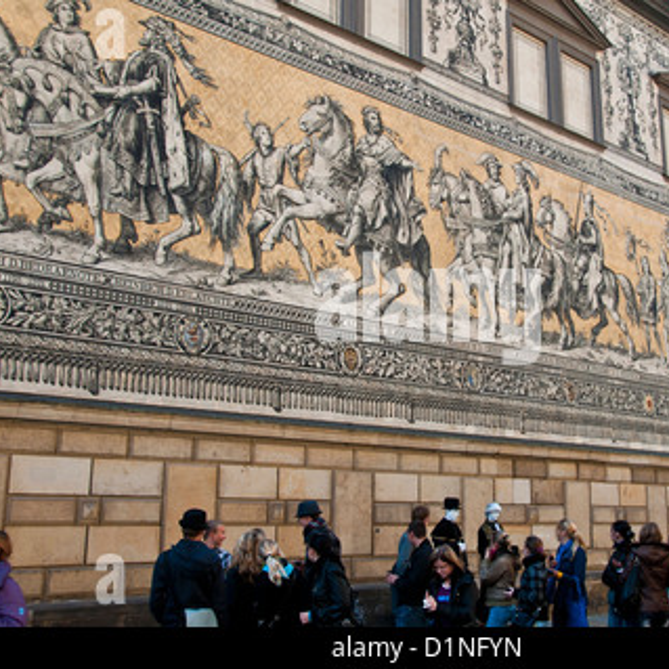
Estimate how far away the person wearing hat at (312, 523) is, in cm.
557.0
